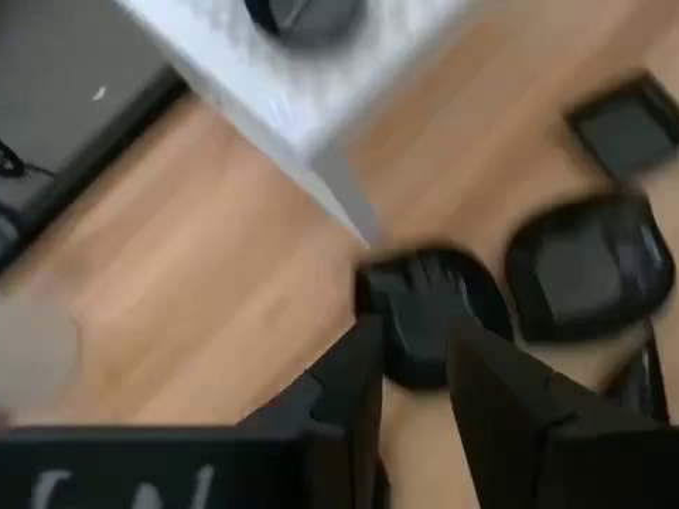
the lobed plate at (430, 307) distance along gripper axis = 145 mm
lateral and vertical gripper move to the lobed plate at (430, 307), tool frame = Right: 22 mm, down: 62 mm
